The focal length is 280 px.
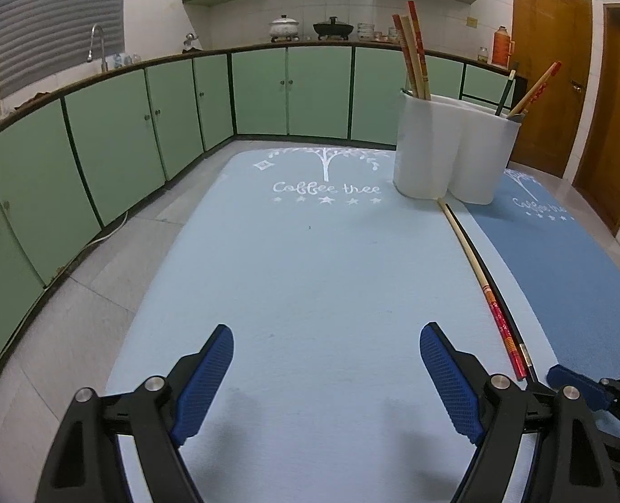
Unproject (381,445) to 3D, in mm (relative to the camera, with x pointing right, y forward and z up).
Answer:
(37, 119, -105)

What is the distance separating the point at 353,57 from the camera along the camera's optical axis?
1.461 metres

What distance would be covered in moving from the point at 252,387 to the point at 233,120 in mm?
2244

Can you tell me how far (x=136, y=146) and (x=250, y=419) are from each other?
1.468 metres

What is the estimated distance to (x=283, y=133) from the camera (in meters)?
1.973

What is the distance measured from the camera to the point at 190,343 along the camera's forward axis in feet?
0.561

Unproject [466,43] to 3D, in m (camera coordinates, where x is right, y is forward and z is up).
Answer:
(1.221, 1.468, 1.675)

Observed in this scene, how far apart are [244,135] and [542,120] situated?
8.666ft

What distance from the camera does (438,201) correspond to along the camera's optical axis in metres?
0.306

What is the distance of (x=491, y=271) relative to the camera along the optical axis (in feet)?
0.714

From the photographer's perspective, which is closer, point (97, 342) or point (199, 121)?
point (97, 342)

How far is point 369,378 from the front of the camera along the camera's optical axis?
15.2cm

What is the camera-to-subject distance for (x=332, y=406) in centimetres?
13.9

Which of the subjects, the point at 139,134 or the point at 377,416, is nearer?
the point at 377,416

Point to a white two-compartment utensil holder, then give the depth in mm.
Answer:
(454, 150), 270 mm

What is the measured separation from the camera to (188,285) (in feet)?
0.697

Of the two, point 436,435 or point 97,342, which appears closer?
point 436,435

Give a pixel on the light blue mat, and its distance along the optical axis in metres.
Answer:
(304,269), 0.226 metres

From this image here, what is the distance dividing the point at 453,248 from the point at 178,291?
0.252 meters
